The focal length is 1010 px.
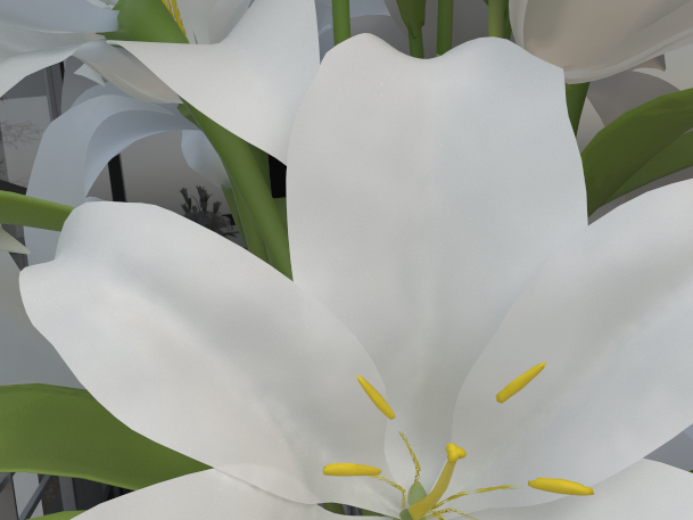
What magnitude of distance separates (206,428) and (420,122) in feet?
0.29

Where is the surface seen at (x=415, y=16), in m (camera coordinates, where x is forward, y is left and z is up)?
(0.40, -0.03, 0.10)

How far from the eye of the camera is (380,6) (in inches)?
21.3

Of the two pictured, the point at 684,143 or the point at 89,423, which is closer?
the point at 89,423

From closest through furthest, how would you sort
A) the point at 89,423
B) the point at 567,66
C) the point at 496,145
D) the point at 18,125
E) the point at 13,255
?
the point at 496,145 < the point at 567,66 < the point at 89,423 < the point at 13,255 < the point at 18,125

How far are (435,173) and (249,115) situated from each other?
0.05 metres

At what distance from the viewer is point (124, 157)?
3593mm

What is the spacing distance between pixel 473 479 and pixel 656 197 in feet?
0.30

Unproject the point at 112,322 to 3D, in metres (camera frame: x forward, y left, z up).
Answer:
(0.22, 0.05, -0.01)

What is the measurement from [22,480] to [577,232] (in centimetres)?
245

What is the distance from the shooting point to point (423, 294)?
0.83 ft

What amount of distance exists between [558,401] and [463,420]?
0.03m

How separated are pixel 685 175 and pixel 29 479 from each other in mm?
2387

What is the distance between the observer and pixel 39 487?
3662 millimetres

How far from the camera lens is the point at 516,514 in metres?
0.26

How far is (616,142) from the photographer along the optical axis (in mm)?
320

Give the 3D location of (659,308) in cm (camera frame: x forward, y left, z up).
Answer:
(22, -7, -1)

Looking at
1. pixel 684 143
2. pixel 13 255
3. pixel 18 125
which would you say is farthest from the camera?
pixel 18 125

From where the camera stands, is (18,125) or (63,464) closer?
(63,464)

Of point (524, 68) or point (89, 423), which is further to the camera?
point (89, 423)

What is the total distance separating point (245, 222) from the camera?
0.38 metres

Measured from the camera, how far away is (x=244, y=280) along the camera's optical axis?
220 millimetres

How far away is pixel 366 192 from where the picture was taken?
239 millimetres
